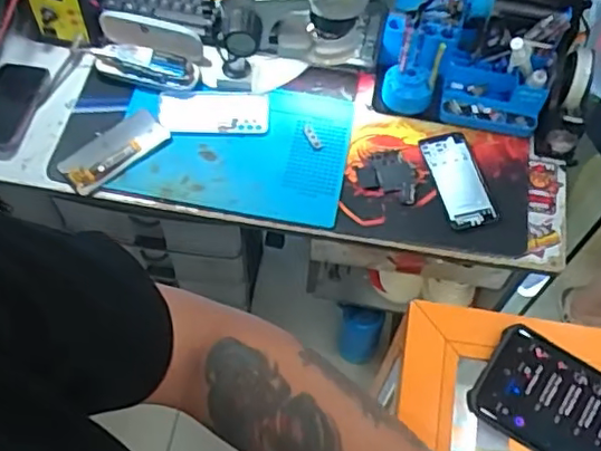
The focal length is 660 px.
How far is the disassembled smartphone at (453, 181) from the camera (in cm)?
98.0
